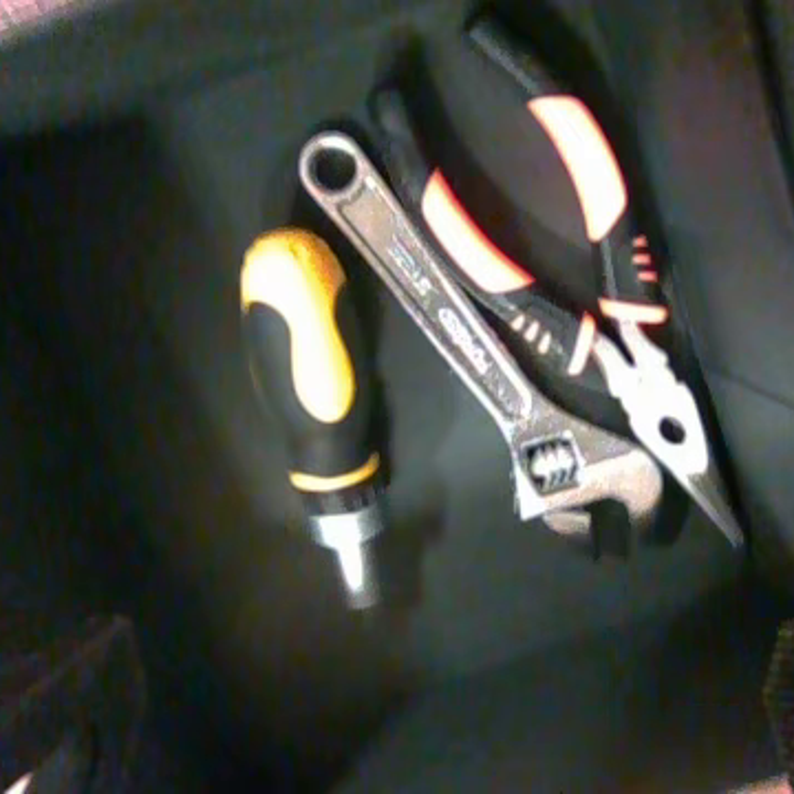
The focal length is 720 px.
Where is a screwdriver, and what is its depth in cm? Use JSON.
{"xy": [301, 320], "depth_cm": 18.0}
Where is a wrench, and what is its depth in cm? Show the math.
Position in the image: (576, 466)
Opposite edges: (303, 185), (597, 499)
Size in the image = sqrt((597 - 303)^2 + (499 - 185)^2) = 430 px
Real size: about 12.4 cm
Distance from the camera = focal length * real size / size in the image = 720 * 12.4 / 430 = 20.8 cm
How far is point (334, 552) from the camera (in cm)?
22.7
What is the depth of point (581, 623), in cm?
23.7
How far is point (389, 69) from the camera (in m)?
0.191
